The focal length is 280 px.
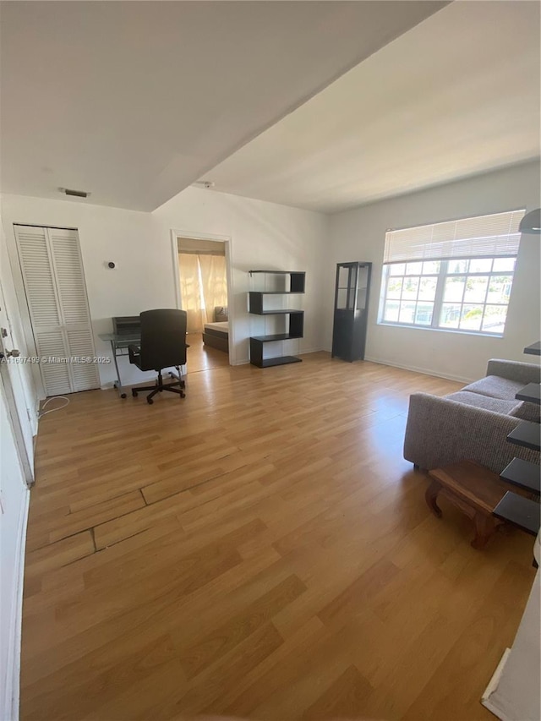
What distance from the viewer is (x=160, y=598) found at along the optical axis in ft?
4.25

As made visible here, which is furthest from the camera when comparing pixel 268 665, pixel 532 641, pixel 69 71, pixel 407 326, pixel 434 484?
pixel 407 326

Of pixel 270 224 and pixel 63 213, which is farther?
pixel 270 224

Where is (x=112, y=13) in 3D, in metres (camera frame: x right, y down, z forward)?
(-0.57, -1.25, 1.00)

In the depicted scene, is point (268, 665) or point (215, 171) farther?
point (215, 171)

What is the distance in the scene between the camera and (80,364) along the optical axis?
3752 mm

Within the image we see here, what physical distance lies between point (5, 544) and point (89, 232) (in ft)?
11.5

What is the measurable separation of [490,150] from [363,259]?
95.1 inches

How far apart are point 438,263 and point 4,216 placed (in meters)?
5.67

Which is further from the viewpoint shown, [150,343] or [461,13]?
[150,343]

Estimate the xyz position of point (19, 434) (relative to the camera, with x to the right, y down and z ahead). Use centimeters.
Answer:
(-171, 50, 190)

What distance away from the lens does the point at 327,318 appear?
6.23 m

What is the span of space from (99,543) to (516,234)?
525 cm

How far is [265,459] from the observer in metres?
2.32

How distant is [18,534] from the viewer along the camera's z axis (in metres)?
1.48

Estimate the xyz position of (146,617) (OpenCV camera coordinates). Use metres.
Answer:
(-0.54, 1.12, 1.22)

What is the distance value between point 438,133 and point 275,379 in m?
3.35

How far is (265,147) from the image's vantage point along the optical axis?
9.52 ft

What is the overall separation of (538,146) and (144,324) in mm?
4603

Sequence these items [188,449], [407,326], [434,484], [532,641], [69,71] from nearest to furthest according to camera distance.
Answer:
[532,641] < [69,71] < [434,484] < [188,449] < [407,326]

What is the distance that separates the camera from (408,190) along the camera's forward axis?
4.29 metres

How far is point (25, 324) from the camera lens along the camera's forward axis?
131 inches

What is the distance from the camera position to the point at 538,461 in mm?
1556
